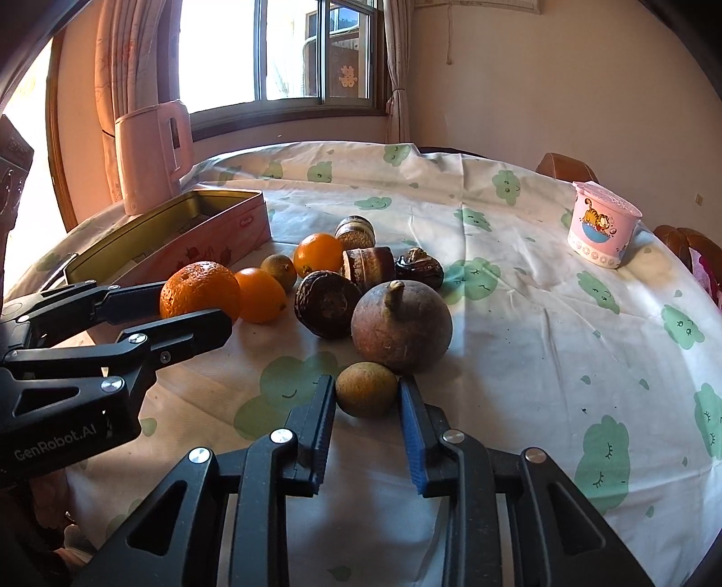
Prompt: please estimate depth for point 230,403
A. 12 cm
B. 6 cm
Response: A. 12 cm

Prompt: please estimate depth for point 392,102
A. 106 cm
B. 37 cm
C. 63 cm
D. 179 cm
Response: D. 179 cm

Prompt: please estimate depth for point 351,545
A. 3 cm
B. 5 cm
C. 7 cm
Response: C. 7 cm

Prompt: please estimate depth for point 213,337
A. 3 cm
B. 19 cm
C. 11 cm
D. 6 cm
Response: C. 11 cm

Prompt: please estimate depth for point 306,424
A. 4 cm
B. 8 cm
C. 17 cm
Response: B. 8 cm

Prompt: please estimate depth for point 388,176
A. 9 cm
B. 37 cm
C. 18 cm
D. 4 cm
Response: B. 37 cm

